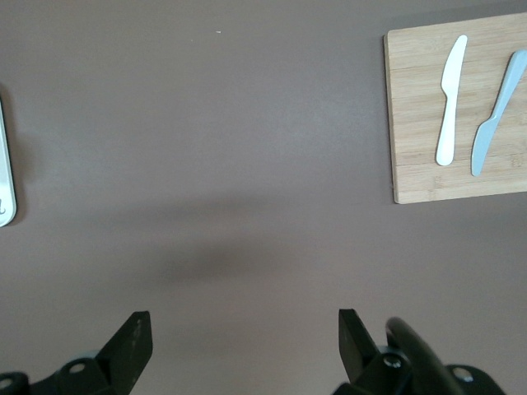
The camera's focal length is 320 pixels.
Relative to the gripper's current aim, how far over and up or down is the cutting board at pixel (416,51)? Tell me briefly.
=> 21.6 centimeters to the right and 22.6 centimeters up, roughly.
Along the tool's pointing axis, how far past the tip is the cutting board? Tell me briefly.
=> Estimated 28.8 centimeters.
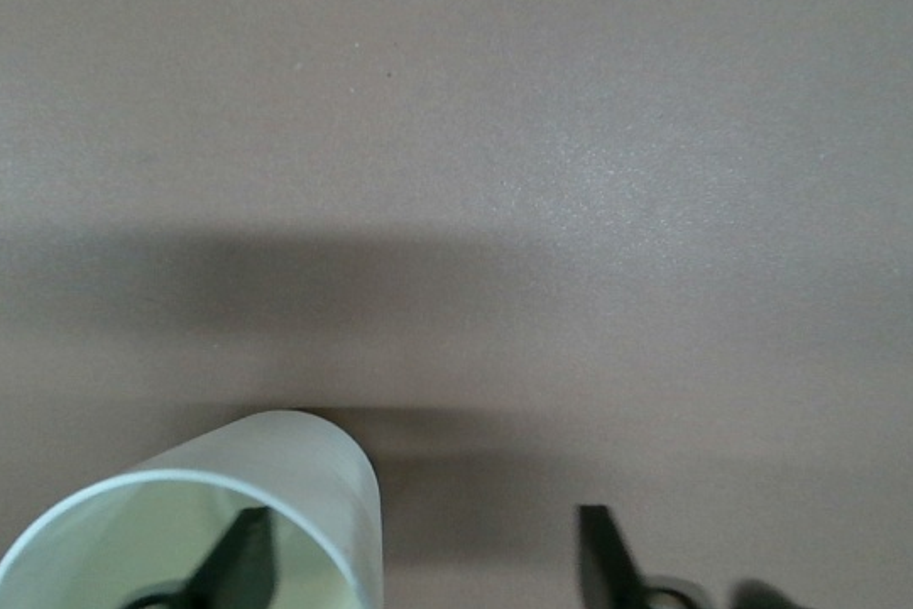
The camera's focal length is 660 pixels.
Relative to the gripper's current aim, how far over and up or down is the white cup? Tell me briefly.
=> 7.2 centimeters to the left and 0.1 centimeters down, roughly.
